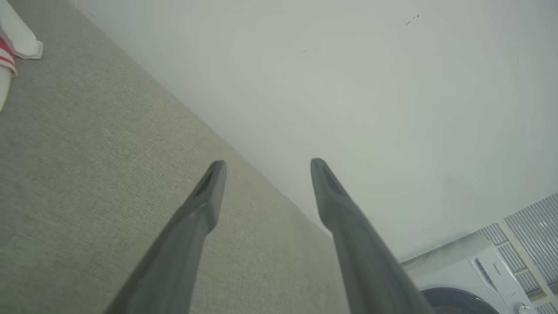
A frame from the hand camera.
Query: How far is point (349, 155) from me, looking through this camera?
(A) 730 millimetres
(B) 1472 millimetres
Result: A
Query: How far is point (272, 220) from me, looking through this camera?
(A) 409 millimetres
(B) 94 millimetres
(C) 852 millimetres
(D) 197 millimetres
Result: A
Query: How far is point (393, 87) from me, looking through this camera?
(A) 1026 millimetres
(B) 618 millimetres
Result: B
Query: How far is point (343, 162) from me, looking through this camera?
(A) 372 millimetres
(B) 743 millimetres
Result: B
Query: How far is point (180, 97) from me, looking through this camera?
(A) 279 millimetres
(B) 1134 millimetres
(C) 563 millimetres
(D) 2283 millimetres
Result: C
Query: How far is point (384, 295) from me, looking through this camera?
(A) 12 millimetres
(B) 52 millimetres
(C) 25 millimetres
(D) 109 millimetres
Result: B
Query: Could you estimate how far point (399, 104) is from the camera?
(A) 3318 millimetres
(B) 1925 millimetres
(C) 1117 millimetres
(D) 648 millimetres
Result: D
